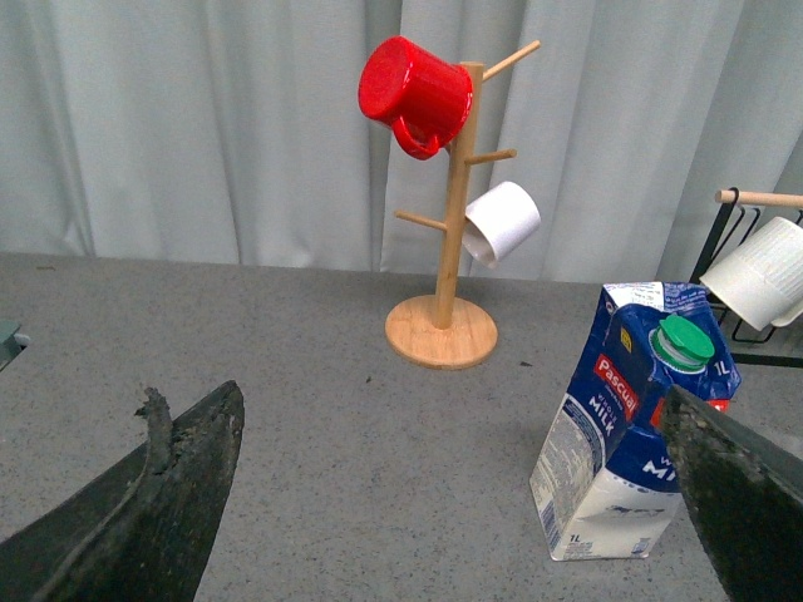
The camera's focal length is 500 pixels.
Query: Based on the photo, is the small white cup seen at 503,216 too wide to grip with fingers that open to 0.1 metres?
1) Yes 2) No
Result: 2
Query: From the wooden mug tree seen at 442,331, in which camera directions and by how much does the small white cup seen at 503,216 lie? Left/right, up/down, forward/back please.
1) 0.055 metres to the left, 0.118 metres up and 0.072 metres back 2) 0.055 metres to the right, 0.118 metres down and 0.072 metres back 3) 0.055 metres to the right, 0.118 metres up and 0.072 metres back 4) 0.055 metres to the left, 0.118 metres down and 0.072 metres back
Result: 3
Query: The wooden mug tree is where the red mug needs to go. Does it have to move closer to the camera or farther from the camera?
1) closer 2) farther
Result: 2
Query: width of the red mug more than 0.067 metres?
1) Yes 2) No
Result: 1
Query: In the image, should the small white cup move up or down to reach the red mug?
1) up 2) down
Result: 1
